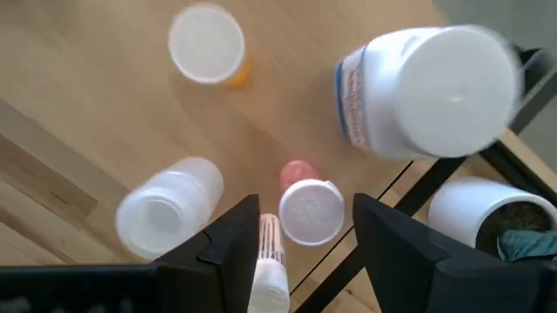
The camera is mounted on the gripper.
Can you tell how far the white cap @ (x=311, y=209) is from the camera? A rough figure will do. 10 cm
